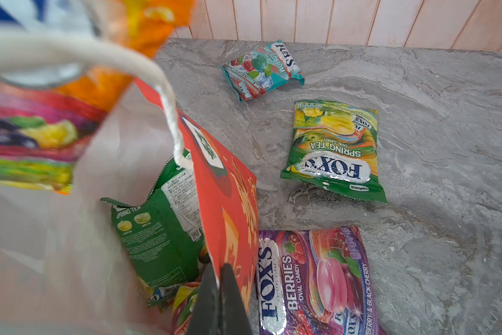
**Question:** Determine if the dark green pouch at pixel (160, 229) sits right or left of the purple pouch at pixel (314, 286) in the picture.
**Answer:** Left

**Question:** In camera depth, does carrying the purple pouch at pixel (314, 286) to the teal pouch at pixel (262, 69) take it farther from the lens or closer to the lens?
**Answer:** Farther

**Question:** Is the dark green pouch at pixel (160, 229) farther from the camera than the teal pouch at pixel (262, 69)? Answer farther if so, closer if not.
**Answer:** Closer

**Question:** Is the teal pouch at pixel (262, 69) less than 0.07 m wide from edge to edge? Return a boolean.
**Answer:** False

